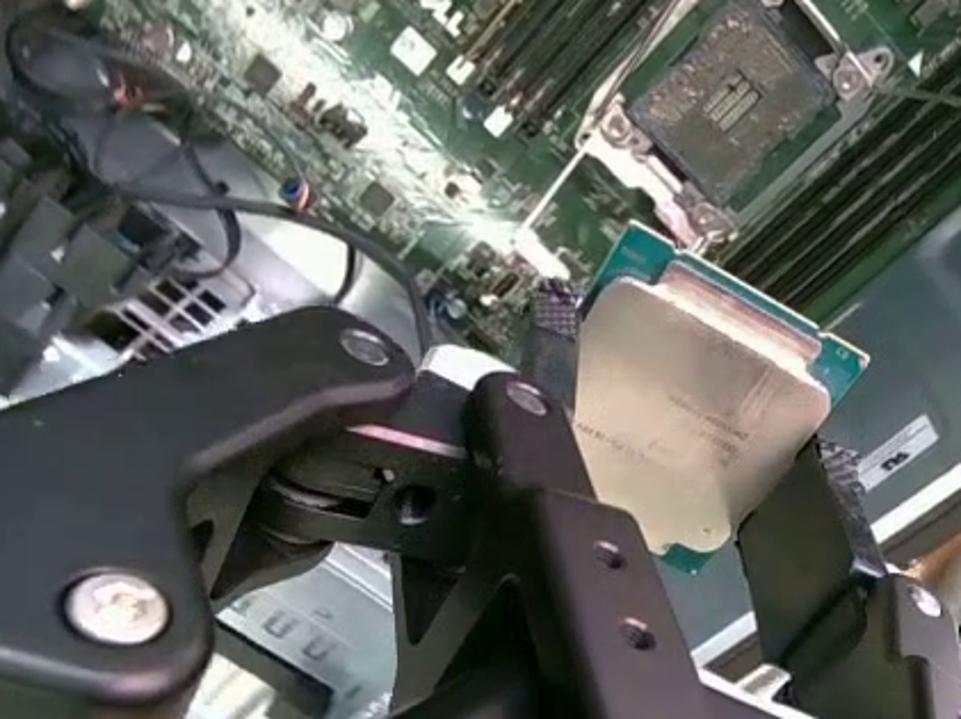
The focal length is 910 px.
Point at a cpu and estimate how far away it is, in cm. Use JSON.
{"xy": [685, 418], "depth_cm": 14.8}
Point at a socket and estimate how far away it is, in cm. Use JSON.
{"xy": [738, 99], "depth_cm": 33.0}
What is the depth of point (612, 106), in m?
0.33
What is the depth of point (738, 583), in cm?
28.8
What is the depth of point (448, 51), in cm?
32.6
